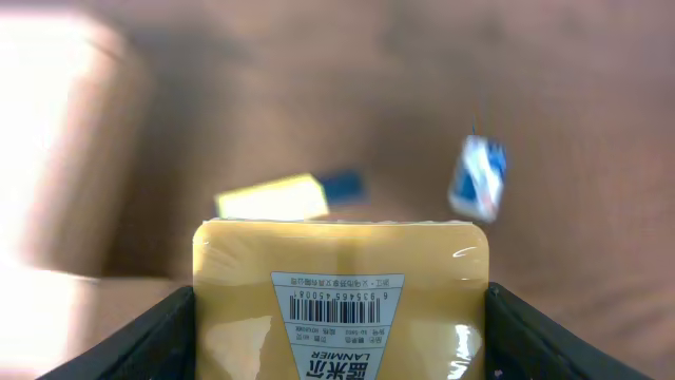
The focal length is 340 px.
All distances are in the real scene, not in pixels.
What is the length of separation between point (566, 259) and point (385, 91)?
0.651ft

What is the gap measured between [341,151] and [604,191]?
21.7 centimetres

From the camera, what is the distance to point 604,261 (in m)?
0.262

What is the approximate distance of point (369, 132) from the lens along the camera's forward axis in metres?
0.291

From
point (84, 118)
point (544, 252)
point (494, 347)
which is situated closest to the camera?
point (494, 347)

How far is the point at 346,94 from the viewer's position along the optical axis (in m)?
0.300

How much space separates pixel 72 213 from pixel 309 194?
0.199m

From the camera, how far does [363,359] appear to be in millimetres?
84

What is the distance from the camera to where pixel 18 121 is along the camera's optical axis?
300 millimetres

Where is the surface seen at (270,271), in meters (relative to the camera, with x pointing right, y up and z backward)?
(-0.016, -0.021, -0.086)

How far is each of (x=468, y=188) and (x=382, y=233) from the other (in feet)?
0.669

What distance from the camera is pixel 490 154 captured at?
27.0 centimetres

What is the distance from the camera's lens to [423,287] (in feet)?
0.283

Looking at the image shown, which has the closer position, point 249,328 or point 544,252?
point 249,328

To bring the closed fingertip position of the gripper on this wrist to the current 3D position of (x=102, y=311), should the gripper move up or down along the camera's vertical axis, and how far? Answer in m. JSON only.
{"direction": "down", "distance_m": 0.060}

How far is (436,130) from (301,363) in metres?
0.245

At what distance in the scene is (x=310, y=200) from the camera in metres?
0.266

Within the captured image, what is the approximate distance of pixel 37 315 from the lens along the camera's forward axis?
26.1 centimetres

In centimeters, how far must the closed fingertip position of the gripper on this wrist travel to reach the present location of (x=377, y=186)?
19.2

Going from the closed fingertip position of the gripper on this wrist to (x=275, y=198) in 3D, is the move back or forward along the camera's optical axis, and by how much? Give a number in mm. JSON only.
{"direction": "forward", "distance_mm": 172}

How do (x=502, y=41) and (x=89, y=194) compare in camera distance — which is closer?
(x=89, y=194)

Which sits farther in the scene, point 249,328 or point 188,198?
point 188,198

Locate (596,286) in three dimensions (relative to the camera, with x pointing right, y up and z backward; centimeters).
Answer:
(20.0, -7.5, -25.9)

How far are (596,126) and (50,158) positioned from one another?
469 millimetres

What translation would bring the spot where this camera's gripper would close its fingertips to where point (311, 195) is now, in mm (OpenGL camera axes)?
(-17, 29, -172)

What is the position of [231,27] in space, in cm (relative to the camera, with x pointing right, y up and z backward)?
(-9.6, 15.0, -31.8)

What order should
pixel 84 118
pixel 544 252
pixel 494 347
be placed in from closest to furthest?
pixel 494 347
pixel 544 252
pixel 84 118
